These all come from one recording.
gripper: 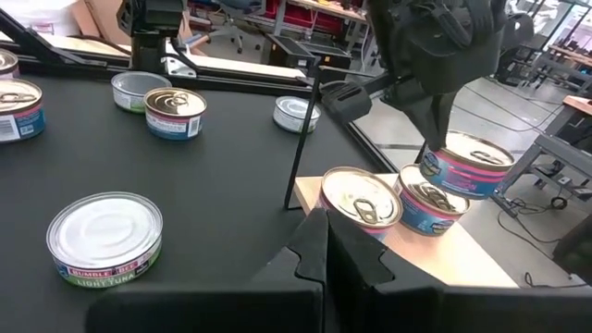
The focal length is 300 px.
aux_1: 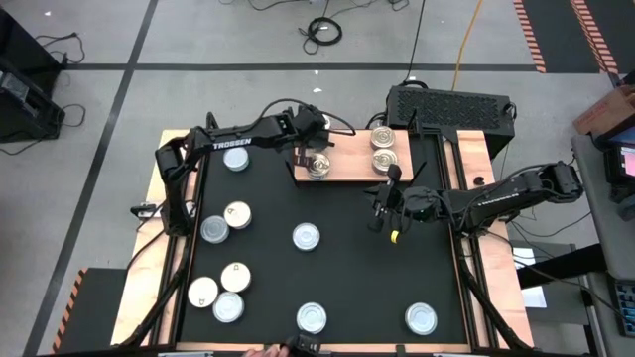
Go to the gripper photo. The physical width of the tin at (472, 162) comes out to 69 millimetres.
